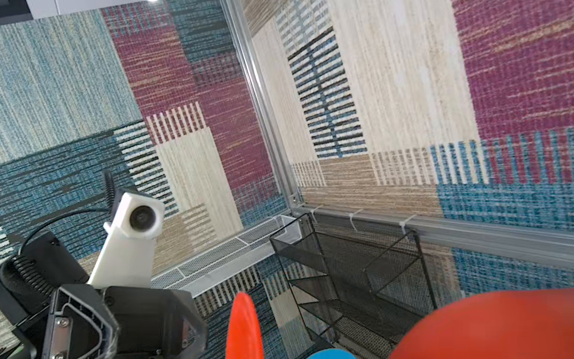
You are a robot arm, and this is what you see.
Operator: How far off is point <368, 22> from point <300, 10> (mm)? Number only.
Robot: 165
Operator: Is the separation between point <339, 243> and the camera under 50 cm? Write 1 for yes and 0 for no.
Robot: 0
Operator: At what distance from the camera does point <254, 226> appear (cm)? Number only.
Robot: 85.3
